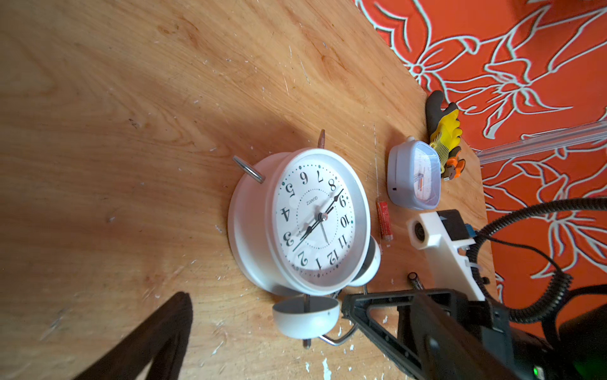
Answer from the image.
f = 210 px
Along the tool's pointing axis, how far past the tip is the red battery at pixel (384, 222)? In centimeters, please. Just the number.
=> 17.1
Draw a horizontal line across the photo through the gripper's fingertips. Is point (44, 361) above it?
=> no
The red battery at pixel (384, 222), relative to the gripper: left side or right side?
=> right
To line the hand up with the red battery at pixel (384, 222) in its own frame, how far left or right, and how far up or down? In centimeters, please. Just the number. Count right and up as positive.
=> [10.4, -8.3]
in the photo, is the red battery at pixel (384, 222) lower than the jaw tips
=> no
